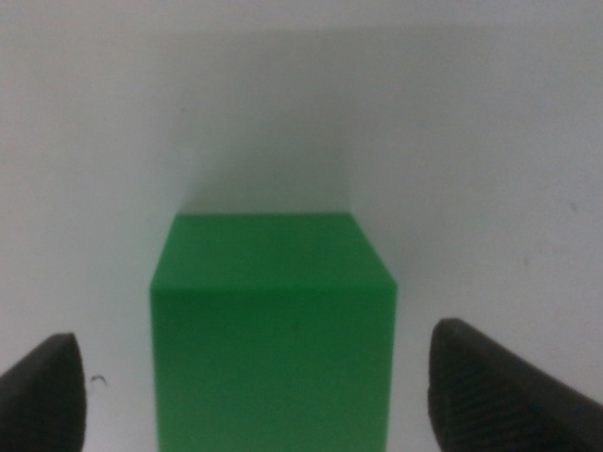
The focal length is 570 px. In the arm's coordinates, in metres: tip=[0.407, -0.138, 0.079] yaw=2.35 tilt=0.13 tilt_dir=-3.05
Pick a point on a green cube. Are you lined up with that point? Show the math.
Green cube: at (273, 329)
Spot straight below the gripper: (261, 374)
Offset right in the image: about 0.003 m
Offset up in the image: about 0.010 m
Image right, in the arm's axes = (cos(yaw), sin(yaw)) = (cos(2.35), sin(2.35)) = (-0.703, 0.711)
Image up, in the arm's axes = (-sin(yaw), cos(yaw)) = (-0.711, -0.703)
Move = offset right * image right + offset up * image up = 0.003 * (-0.703, 0.711) + 0.010 * (-0.711, -0.703) = (-0.009, -0.005) m
Goal = tip + move = (0.407, -0.138) + (-0.009, -0.005) = (0.398, -0.143) m
Length of the move = sqrt((-0.009)^2 + (-0.005)^2) = 0.010 m
Lined up (within 0.02 m)? 0.010 < 0.02, so yes
